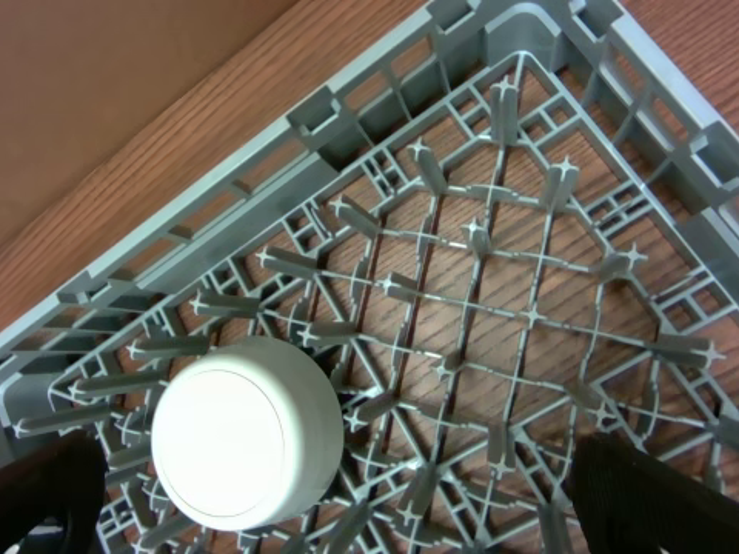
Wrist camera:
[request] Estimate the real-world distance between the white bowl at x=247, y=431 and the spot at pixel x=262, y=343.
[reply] about 61 mm
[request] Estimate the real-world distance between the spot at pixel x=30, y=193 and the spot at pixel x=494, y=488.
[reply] about 445 mm
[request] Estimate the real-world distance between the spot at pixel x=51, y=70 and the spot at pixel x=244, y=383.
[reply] about 264 mm
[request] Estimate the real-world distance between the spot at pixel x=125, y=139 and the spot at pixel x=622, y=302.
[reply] about 413 mm
